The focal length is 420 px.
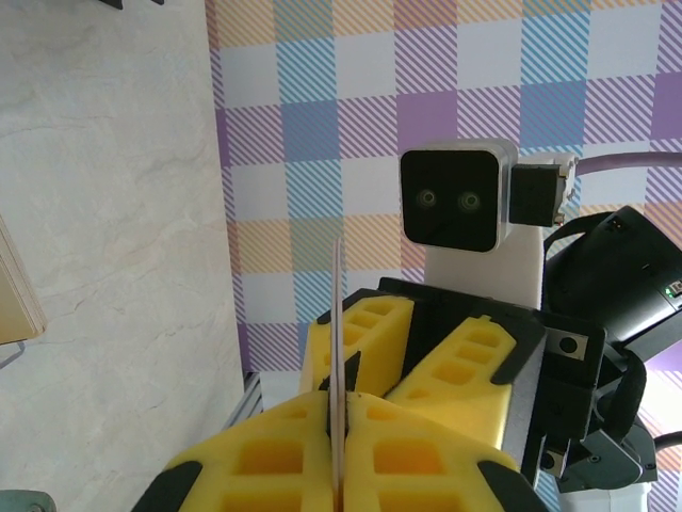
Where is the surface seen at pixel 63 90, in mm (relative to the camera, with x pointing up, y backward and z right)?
(123, -303, -199)

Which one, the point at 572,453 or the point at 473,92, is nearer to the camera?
the point at 572,453

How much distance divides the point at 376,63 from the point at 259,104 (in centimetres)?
18.7

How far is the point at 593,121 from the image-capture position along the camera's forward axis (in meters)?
0.596

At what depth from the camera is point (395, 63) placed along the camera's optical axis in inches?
24.08

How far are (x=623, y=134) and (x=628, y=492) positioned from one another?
0.528 metres

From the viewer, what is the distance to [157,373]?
0.417 m

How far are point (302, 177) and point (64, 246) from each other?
0.406 meters

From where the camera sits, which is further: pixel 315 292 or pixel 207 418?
pixel 315 292

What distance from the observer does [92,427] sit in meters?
0.324

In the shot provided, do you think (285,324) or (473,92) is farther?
(285,324)

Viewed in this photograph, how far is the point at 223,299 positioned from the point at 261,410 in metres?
0.269

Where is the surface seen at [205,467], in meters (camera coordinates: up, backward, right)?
(-0.030, -0.060, -0.019)

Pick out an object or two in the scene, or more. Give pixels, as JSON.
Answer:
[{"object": "card", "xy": [339, 320]}]

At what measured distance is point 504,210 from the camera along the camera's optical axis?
0.158 m

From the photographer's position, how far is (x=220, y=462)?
2.43 inches

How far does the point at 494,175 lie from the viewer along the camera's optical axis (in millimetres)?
152

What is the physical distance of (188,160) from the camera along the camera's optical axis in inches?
19.50
